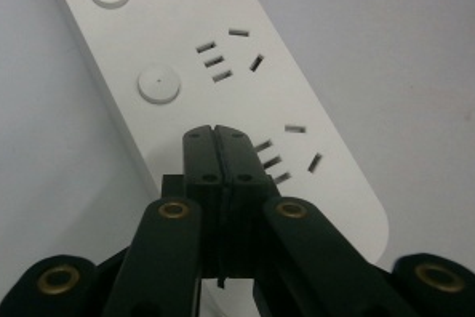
### If I tell you to grab whichever is farther left in the image, which do you take, the round switch button at pixel [159, 84] or the white power strip?
the round switch button

### Once the picture is given a quarter turn to the left, is the round switch button at pixel [159, 84] positioned higher or lower than the white power strip?
lower

